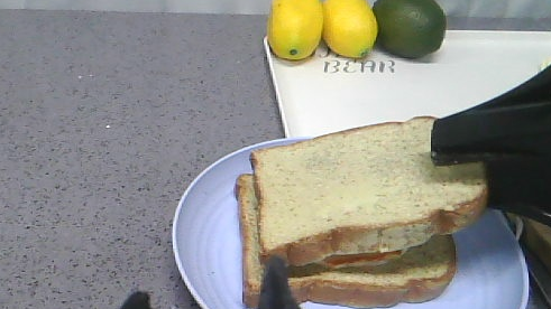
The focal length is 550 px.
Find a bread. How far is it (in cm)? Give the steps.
Location: (358, 190)
Endpoints: (259, 208), (484, 171)
Apparent span = sqrt((484 - 259)^2 + (208 - 171)^2) = 228 px
Real span: about 13.3 cm
Distance from the camera = focal length * real span / apparent span = 550 * 13.3 / 228 = 32.1 cm
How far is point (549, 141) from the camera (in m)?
0.273
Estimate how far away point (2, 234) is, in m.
0.397
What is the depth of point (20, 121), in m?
0.512
